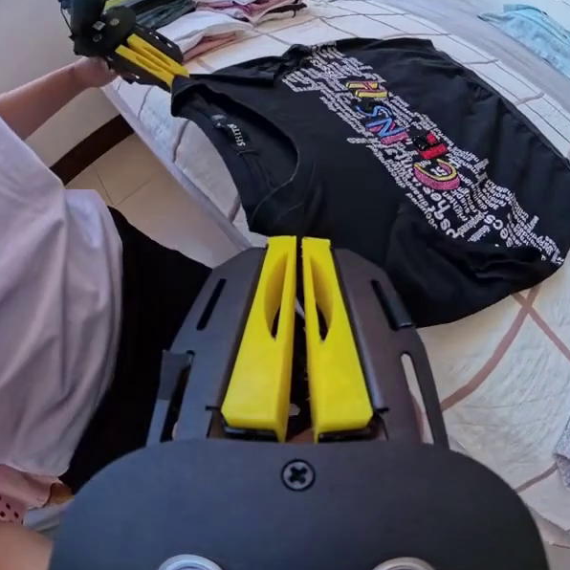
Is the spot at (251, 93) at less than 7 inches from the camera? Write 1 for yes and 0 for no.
0

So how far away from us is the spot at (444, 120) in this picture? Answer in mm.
About 372 millimeters from the camera.

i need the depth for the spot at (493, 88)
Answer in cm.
The spot at (493, 88) sits about 44.2 centimeters away.

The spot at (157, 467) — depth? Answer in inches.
The depth is 1.9 inches.

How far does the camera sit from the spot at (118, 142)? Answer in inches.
It's roughly 52.6 inches from the lens.

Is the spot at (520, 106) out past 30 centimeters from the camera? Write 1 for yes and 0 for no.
1

